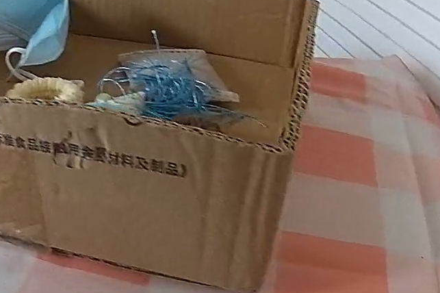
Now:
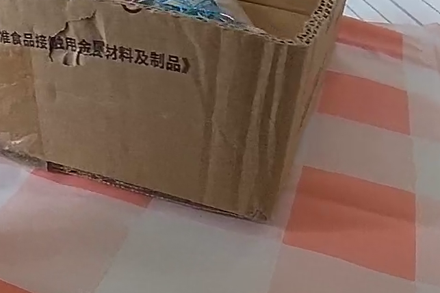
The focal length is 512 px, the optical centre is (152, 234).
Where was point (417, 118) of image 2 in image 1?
[382, 167]
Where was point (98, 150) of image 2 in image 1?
[101, 239]
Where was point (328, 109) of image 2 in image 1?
[301, 168]
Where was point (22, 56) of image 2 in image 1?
[26, 158]
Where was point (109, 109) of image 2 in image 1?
[112, 206]
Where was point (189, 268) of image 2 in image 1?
out of view
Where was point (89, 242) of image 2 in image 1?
out of view
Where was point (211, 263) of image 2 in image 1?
out of view
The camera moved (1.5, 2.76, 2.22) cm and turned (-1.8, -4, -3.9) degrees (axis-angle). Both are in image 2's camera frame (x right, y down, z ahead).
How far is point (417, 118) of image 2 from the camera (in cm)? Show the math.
In image 1: (382, 167)
Lens distortion: too large to triangulate
Estimated depth ~ 27.3 cm
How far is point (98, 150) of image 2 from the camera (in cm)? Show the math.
In image 1: (101, 239)
Lens distortion: small
Corrected for the turn = (101, 239) rotated by (1.8, 4, 3.9) degrees = (137, 221)
Parallax in y = 221 - 150 = 71 px
Pixels from centre = 221 - 234 = -13 px
Depth = (focal length * move down - pixels from centre * move ahead) / parallax = (512 * 2.76 - (-13) * 2.22) / 71 = (1413.12 - (-28.86)) / 71 = 1441.98 / 71 = 20.3 cm
